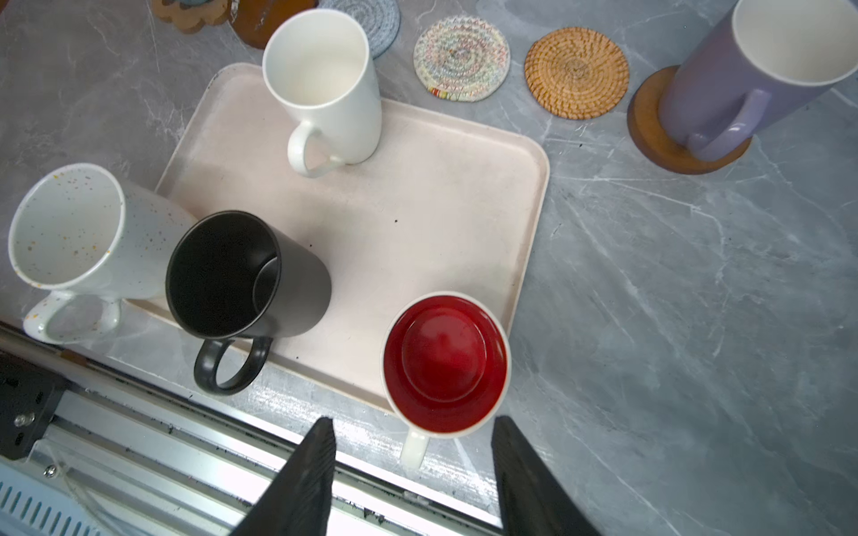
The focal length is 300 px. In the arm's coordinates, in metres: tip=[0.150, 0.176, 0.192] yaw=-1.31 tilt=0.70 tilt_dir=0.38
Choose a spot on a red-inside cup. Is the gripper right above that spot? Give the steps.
Red-inside cup: at (445, 369)
Going straight down, the gripper lands at: (435, 368)
Error right in the image ≈ 0.008 m
Error up in the image ≈ 0.000 m
Image right, in the arm's axes = (cos(yaw), sin(yaw)) = (cos(-1.31), sin(-1.31)) = (0.258, -0.966)
Image up, in the arm's axes = (-sin(yaw), cos(yaw)) = (0.966, 0.258)
Move = error right · image right + error up · image up = 0.008 · (0.258, -0.966) + 0.000 · (0.966, 0.258) = (0.002, -0.008) m
Target = tip + move = (0.150, 0.176) + (0.002, -0.008) = (0.152, 0.168) m
Distance to move = √(0.002² + (-0.008)²) = 0.008 m
Lined up (within 0.02 m)? 0.008 < 0.02, so yes
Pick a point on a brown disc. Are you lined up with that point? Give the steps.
Brown disc: at (576, 65)
Going straight down, the gripper lands at: (435, 368)
Error right in the image ≈ 0.157 m
Error up in the image ≈ 0.289 m
Image right, in the arm's axes = (cos(yaw), sin(yaw)) = (cos(-1.31), sin(-1.31)) = (0.258, -0.966)
Image up, in the arm's axes = (-sin(yaw), cos(yaw)) = (0.966, 0.258)
Move = error right · image right + error up · image up = 0.157 · (0.258, -0.966) + 0.289 · (0.966, 0.258) = (0.320, -0.077) m
Target = tip + move = (0.150, 0.176) + (0.320, -0.077) = (0.470, 0.099) m
Distance to move = √(0.320² + (-0.077)²) = 0.329 m
Lined up (within 0.02 m)? 0.329 ≥ 0.02, so no
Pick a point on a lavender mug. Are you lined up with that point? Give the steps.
Lavender mug: at (746, 82)
Going straight down, the gripper lands at: (435, 368)
Error right in the image ≈ 0.230 m
Error up in the image ≈ 0.190 m
Image right, in the arm's axes = (cos(yaw), sin(yaw)) = (cos(-1.31), sin(-1.31)) = (0.258, -0.966)
Image up, in the arm's axes = (-sin(yaw), cos(yaw)) = (0.966, 0.258)
Move = error right · image right + error up · image up = 0.230 · (0.258, -0.966) + 0.190 · (0.966, 0.258) = (0.243, -0.173) m
Target = tip + move = (0.150, 0.176) + (0.243, -0.173) = (0.393, 0.003) m
Distance to move = √(0.243² + (-0.173)²) = 0.298 m
Lined up (within 0.02 m)? 0.298 ≥ 0.02, so no
